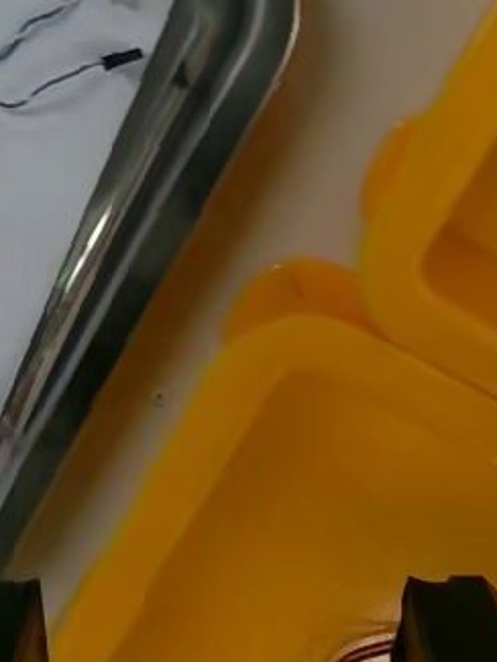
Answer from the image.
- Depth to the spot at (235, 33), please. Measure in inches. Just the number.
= 8.1
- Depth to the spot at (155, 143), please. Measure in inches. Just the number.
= 9.3
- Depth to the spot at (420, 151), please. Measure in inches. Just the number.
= 6.8
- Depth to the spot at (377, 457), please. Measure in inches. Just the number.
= 10.9
